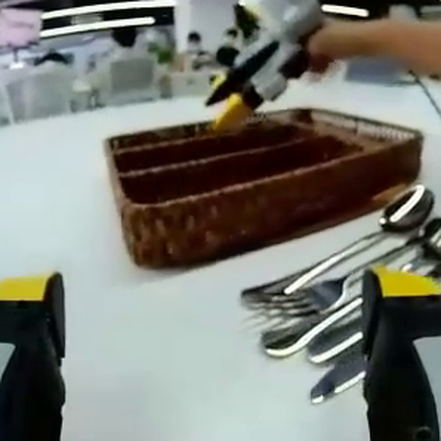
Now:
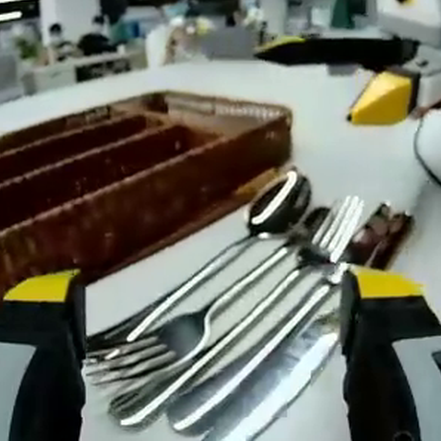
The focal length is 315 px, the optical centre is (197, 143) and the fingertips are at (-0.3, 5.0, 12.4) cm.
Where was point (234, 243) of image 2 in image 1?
[370, 234]
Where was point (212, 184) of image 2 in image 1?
[354, 187]
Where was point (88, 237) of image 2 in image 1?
[258, 213]
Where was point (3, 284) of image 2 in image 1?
[180, 241]
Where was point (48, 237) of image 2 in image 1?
[228, 207]
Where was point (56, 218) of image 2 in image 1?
[241, 193]
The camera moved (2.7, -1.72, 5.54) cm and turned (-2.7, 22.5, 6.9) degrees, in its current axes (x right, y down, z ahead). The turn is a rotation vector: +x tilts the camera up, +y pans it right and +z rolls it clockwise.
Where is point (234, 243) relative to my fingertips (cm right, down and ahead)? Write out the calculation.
In image 1: (370, 234)
Lens distortion: too large to triangulate
Depth by eye ≈ 20.8 cm
Right of the camera ≈ 2.5 cm
Down from the camera ≈ 6.9 cm
Offset = (right, down, depth) − fingertips = (2.5, 6.9, 20.8) − (-0.3, 5.0, 12.4) = (2.8, 1.9, 8.4) cm
Would closing now pinch that exact spot? no
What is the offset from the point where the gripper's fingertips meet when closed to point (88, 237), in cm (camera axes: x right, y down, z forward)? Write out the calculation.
In image 1: (258, 213)
Lens distortion: too large to triangulate
Depth by eye ≈ 18.4 cm
Right of the camera ≈ -6.9 cm
Down from the camera ≈ 6.0 cm
Offset = (right, down, depth) − fingertips = (-6.9, 6.0, 18.4) − (-0.3, 5.0, 12.4) = (-6.6, 1.0, 6.0) cm
Would closing now pinch that exact spot? no
